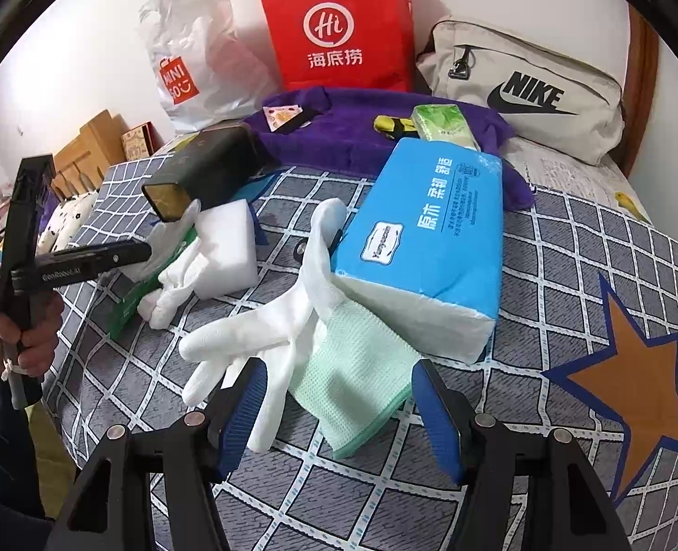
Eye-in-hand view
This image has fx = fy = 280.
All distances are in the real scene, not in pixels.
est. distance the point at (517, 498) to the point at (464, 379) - 0.079 meters
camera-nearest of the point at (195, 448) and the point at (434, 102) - The point at (195, 448)
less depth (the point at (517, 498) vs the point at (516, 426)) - The point at (517, 498)
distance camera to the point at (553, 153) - 0.299 meters
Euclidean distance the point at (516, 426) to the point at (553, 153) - 0.389 meters
